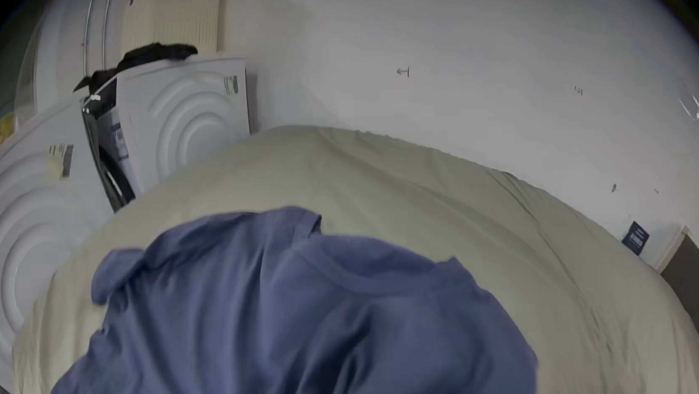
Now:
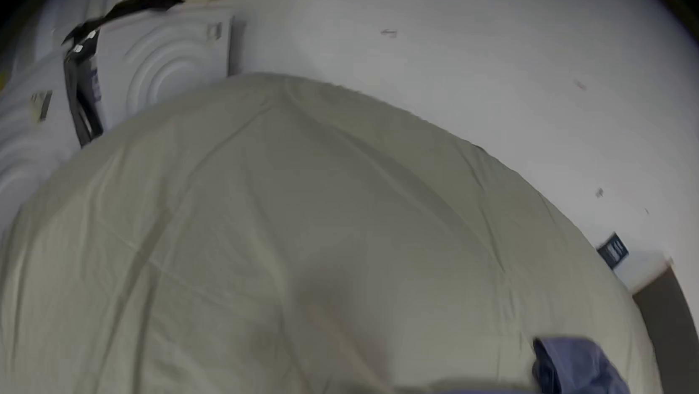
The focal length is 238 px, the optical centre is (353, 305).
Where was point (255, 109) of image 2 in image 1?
[314, 164]
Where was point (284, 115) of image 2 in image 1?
[348, 169]
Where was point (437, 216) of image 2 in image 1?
[528, 258]
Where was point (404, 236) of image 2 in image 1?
[519, 284]
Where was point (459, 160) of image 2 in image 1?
[506, 194]
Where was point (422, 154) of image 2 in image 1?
[483, 196]
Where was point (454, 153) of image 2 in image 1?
[499, 187]
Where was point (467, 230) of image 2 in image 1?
[549, 265]
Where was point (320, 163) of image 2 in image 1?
[421, 220]
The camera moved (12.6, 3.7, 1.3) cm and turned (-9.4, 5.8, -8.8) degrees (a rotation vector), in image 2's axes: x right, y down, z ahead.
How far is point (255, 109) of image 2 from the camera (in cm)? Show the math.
In image 1: (314, 164)
Lens distortion: too large to triangulate
Depth by eye ≈ 33.6 cm
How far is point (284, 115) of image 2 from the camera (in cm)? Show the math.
In image 1: (348, 169)
Lens distortion: too large to triangulate
Depth by eye ≈ 33.9 cm
